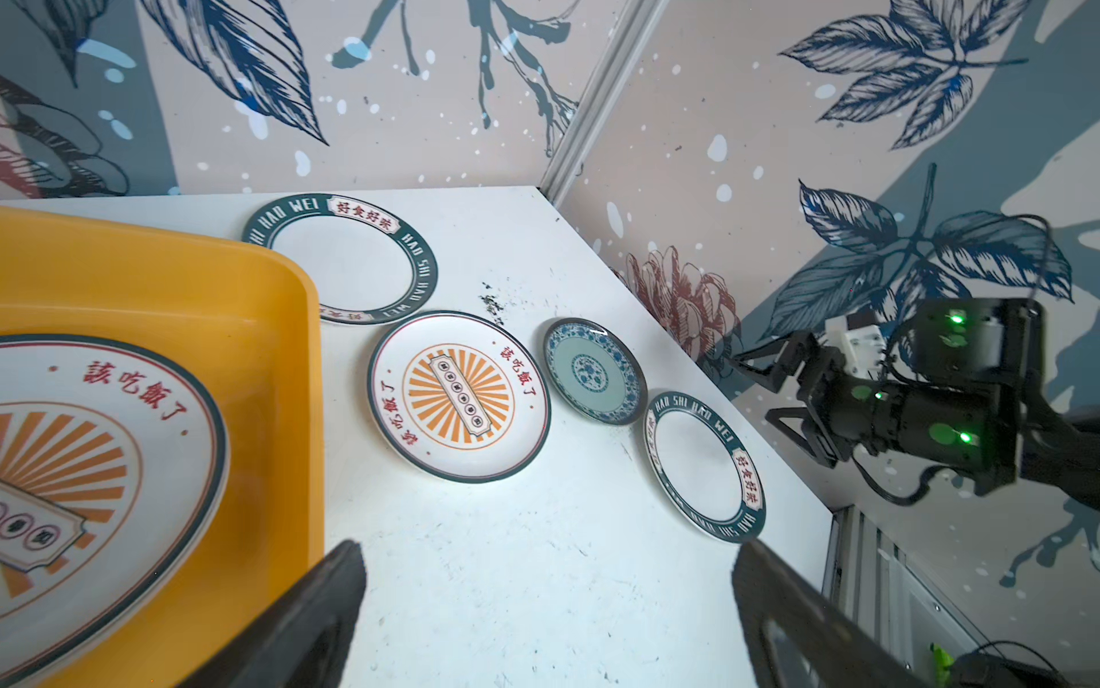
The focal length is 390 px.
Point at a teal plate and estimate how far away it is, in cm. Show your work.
Position in the image: (593, 366)
Endpoints: (554, 324), (636, 419)
Size in the image = √((636 - 554)² + (419 - 324)²) = 125 px
Physical size ≈ 15.0 cm
Distance = focal length · physical size / size in the image = 390 · 15.0 / 125 = 46.8 cm
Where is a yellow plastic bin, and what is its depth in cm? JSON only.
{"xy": [212, 302], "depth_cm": 30.1}
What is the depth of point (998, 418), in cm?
28.6
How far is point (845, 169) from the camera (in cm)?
49.2
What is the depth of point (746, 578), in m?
0.089
